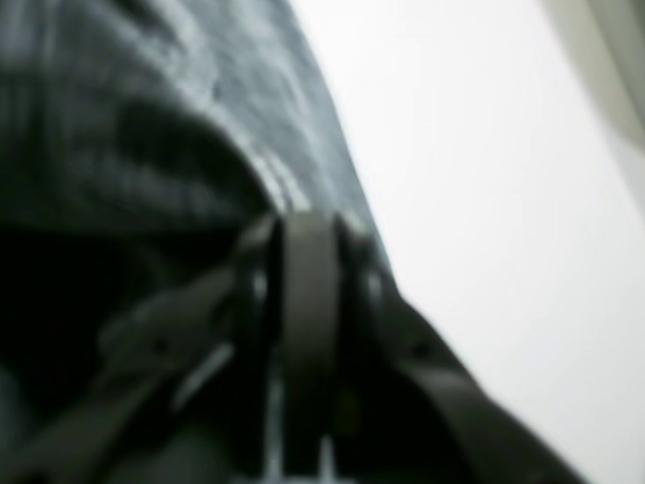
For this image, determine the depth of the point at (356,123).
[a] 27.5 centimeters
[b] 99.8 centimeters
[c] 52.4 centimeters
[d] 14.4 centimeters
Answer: a
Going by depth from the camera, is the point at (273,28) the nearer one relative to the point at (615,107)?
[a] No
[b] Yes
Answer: b
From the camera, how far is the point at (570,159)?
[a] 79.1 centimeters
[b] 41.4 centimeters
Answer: b
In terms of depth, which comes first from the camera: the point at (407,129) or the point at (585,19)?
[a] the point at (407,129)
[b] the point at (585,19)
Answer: a
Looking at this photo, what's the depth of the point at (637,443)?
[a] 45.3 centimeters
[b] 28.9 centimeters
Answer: a
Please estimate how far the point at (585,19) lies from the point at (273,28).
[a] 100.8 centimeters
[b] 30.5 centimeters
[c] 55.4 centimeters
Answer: b
